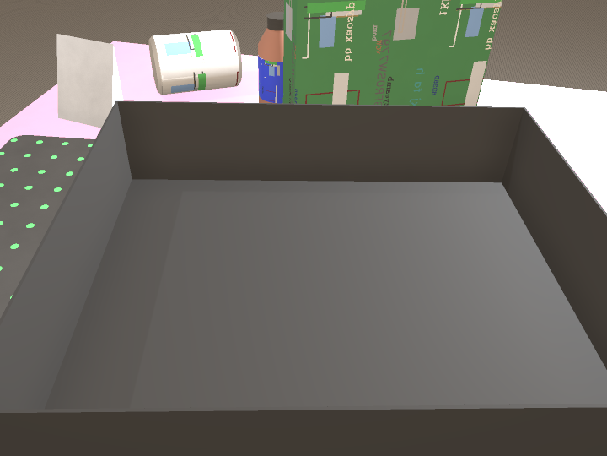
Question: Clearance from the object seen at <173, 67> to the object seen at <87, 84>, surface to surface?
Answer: 6 centimeters.

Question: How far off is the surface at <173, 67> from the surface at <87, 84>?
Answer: 11 centimeters.

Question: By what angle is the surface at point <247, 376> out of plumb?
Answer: 90 deg.

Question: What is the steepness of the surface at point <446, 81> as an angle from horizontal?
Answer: 90 deg.

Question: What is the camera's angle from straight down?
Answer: 52 deg.

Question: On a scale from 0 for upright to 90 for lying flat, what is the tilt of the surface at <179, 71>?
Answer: 7 deg.

